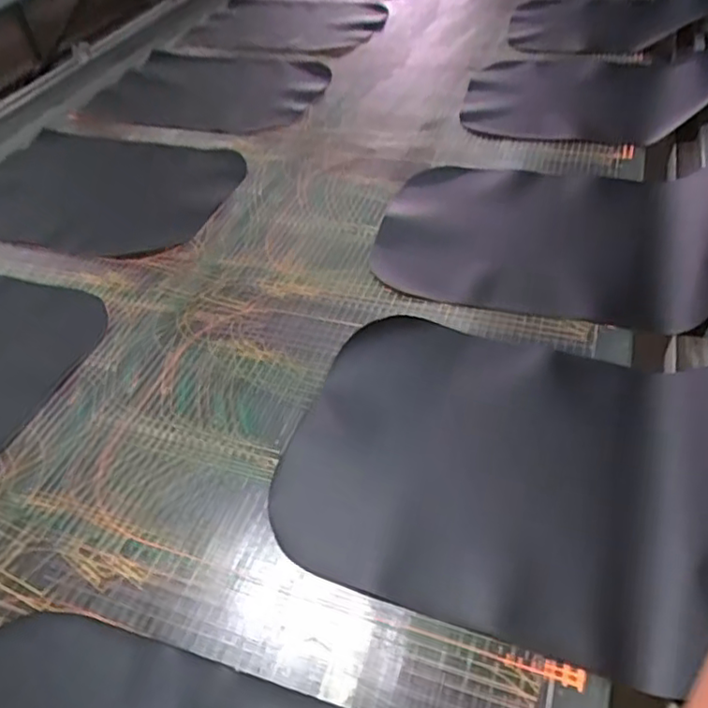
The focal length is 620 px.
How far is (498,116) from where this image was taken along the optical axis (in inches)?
41.43

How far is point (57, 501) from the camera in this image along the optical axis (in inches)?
23.71

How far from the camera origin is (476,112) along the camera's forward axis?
107.4 cm

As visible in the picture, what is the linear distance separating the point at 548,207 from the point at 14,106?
1.146 meters

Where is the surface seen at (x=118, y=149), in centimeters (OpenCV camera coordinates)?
(-42.1, -36.6, 111.5)

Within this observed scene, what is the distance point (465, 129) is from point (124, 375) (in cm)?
69.7

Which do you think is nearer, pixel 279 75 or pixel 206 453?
pixel 206 453

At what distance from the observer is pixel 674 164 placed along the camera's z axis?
93.8 centimetres

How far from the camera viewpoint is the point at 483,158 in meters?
0.971

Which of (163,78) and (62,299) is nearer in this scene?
(62,299)

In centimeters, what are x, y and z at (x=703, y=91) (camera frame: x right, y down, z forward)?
(65.3, -49.0, 116.3)

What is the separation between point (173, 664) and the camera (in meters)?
0.487

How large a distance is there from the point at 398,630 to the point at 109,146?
98.1 cm

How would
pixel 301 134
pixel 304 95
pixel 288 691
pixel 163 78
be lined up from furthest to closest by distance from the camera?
1. pixel 163 78
2. pixel 304 95
3. pixel 301 134
4. pixel 288 691

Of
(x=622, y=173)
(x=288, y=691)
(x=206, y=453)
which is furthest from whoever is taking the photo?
(x=622, y=173)

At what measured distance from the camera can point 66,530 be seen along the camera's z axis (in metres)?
0.577

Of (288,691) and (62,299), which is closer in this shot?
(288,691)

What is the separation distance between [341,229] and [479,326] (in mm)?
278

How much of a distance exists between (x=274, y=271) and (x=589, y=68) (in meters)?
0.725

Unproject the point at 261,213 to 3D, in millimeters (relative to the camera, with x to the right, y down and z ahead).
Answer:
(-138, -209, 932)

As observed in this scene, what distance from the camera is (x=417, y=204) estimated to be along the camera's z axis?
2.904ft

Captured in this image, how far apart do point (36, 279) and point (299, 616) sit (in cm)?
61.0

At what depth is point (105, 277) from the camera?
2.785 ft
